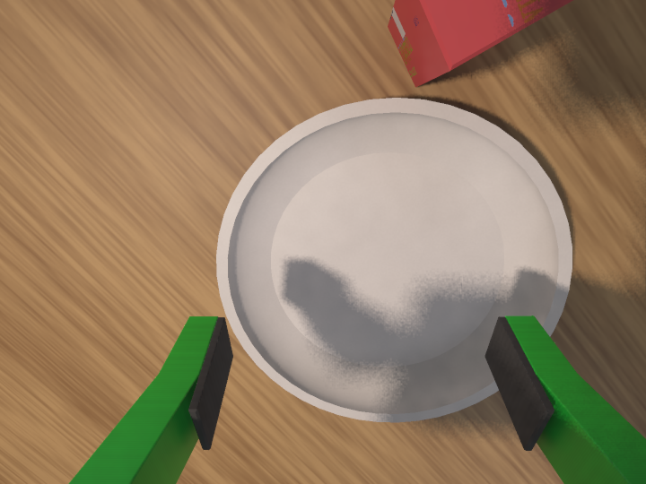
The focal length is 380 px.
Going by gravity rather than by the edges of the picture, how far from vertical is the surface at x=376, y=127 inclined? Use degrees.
51 deg
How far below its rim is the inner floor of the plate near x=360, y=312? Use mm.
13 millimetres
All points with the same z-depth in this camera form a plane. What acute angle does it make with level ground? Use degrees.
19 deg
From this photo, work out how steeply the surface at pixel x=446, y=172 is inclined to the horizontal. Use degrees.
1 deg
